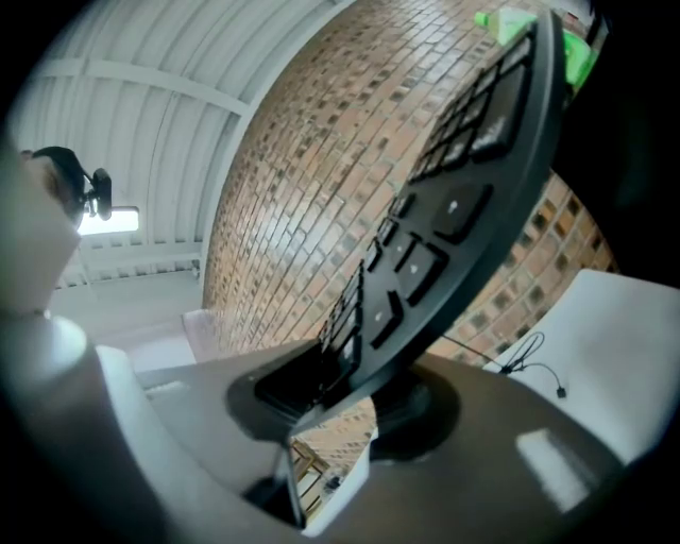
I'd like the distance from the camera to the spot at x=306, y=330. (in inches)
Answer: 25.4
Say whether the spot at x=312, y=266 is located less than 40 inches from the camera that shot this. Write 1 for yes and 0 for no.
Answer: 1
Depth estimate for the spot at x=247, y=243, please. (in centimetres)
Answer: 84.4
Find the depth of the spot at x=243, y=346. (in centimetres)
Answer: 106.3
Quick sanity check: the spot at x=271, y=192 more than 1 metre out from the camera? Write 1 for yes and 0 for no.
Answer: 0
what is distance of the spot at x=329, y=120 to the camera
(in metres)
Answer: 0.486
